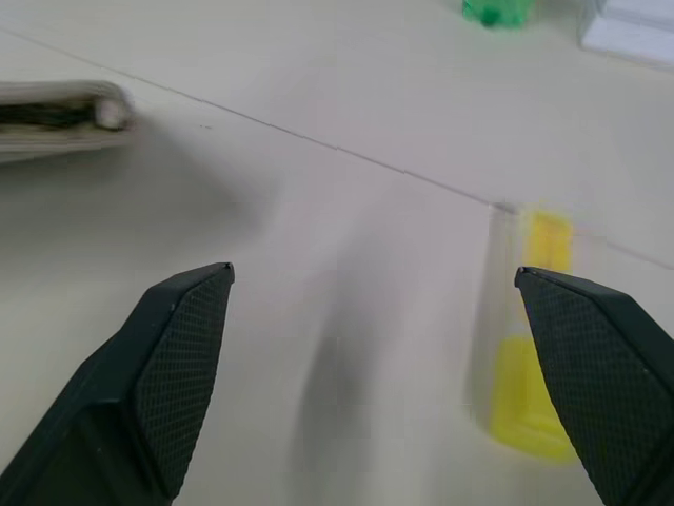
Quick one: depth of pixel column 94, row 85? Roughly 0.15 meters
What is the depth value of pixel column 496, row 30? Roughly 0.33 meters
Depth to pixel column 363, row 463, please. Roughly 0.12 meters
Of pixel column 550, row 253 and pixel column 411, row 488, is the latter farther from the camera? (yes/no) No
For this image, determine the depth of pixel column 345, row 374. Roughly 0.14 meters
